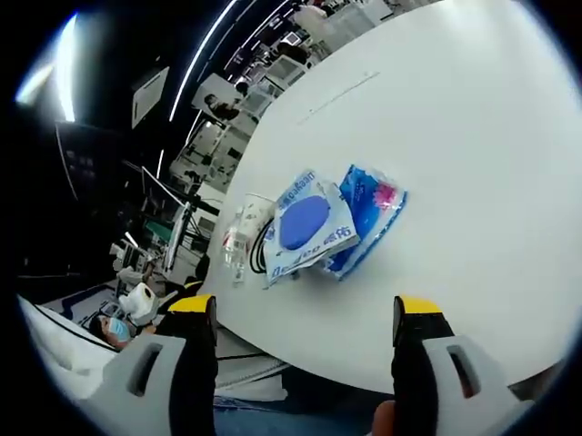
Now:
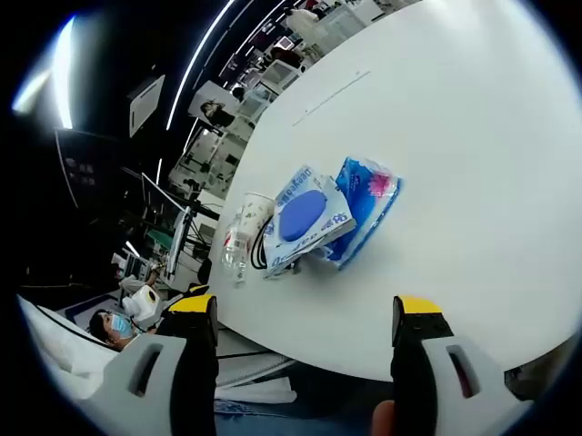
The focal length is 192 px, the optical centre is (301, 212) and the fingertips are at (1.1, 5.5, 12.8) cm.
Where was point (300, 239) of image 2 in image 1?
[301, 249]
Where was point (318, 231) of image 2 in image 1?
[321, 244]
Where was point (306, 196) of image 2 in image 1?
[308, 202]
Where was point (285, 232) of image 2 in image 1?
[286, 239]
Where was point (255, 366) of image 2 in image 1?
[253, 368]
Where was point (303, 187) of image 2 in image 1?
[305, 191]
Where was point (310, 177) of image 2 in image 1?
[313, 181]
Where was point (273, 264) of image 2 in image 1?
[273, 274]
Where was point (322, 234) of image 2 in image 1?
[324, 248]
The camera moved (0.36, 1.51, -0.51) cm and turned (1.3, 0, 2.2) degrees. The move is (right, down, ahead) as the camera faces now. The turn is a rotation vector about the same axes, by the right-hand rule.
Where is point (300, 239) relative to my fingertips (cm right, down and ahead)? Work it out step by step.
Same point in image 1: (301, 249)
Lens distortion: small
Without the rotation = (301, 249) rotated by (-1.3, 0, -2.2) degrees = (303, 254)
Parallax in y = 254 - 239 = 15 px
Pixels from centre = 254 - 212 = 42 px
Depth = (focal length × move down - pixels from centre × move ahead) / parallax = (192 × 1.51 - 42 × (-0.51)) / 15 = (289.92 - (-21.42)) / 15 = 311.34 / 15 = 20.8 cm
Right of the camera = (x - centre x) × depth / focal length = (300 - 301) × 20.8 / 192 = -0.1 cm
Down from the camera = (y - centre y) × depth / focal length = (239 - 212) × 20.8 / 192 = 2.9 cm
From the fingertips = (right, down, depth) - fingertips = (-0.1, 2.9, 20.8) - (1.1, 5.5, 12.8) = (-1.2, -2.6, 8.0) cm
Would the fingertips close on that exact spot? no
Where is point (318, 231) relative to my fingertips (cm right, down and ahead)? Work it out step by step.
Same point in image 1: (321, 244)
Lens distortion: small
Without the rotation = (321, 244) rotated by (-1.3, 0, -2.2) degrees = (322, 248)
Parallax in y = 248 - 231 = 17 px
Pixels from centre = 248 - 212 = 36 px
Depth = (focal length × move down - pixels from centre × move ahead) / parallax = (192 × 1.51 - 36 × (-0.51)) / 17 = (289.92 - (-18.36)) / 17 = 308.28 / 17 = 18.1 cm
Right of the camera = (x - centre x) × depth / focal length = (318 - 301) × 18.1 / 192 = 1.6 cm
Down from the camera = (y - centre y) × depth / focal length = (231 - 212) × 18.1 / 192 = 1.8 cm
From the fingertips = (right, down, depth) - fingertips = (1.6, 1.8, 18.1) - (1.1, 5.5, 12.8) = (0.5, -3.7, 5.3) cm
Would the fingertips close on that exact spot? no
